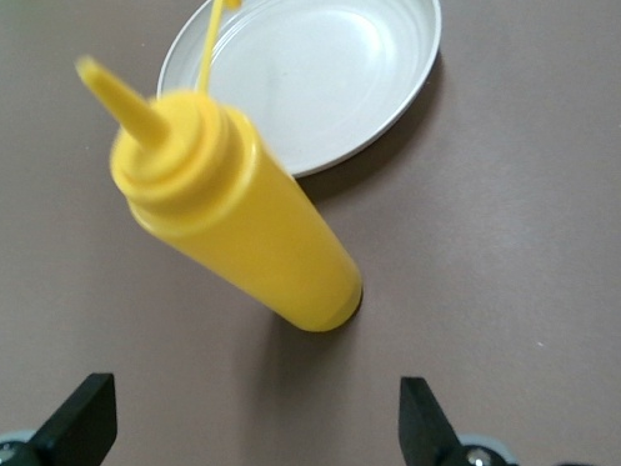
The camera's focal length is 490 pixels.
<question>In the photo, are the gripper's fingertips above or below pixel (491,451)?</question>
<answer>Above</answer>
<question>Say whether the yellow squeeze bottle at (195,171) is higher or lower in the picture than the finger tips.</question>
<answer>Higher</answer>
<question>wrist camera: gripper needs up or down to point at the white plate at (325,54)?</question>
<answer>Up</answer>
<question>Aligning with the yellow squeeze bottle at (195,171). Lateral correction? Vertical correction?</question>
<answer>Left: 16 millimetres, up: 74 millimetres</answer>
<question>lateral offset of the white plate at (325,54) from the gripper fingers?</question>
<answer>Right: 34 millimetres</answer>
